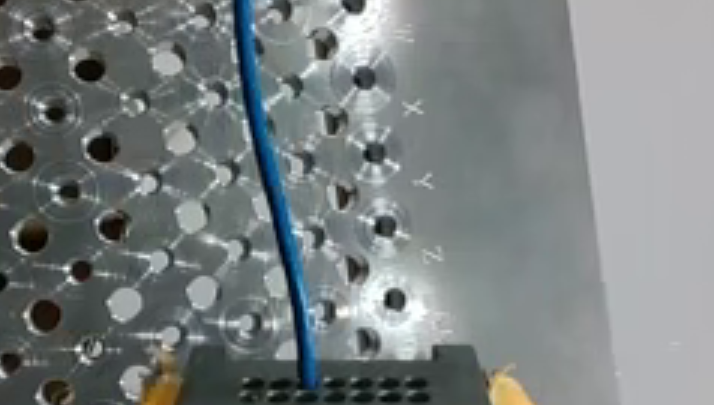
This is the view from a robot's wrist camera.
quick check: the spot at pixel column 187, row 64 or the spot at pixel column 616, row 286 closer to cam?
the spot at pixel column 187, row 64

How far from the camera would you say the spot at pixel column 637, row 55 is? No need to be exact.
280 mm

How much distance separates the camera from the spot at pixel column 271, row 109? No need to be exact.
238 mm

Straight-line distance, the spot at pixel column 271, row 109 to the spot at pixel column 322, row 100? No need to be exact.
14 mm

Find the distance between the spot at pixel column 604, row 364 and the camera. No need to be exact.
257 mm

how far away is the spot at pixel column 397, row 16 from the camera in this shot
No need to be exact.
249 mm

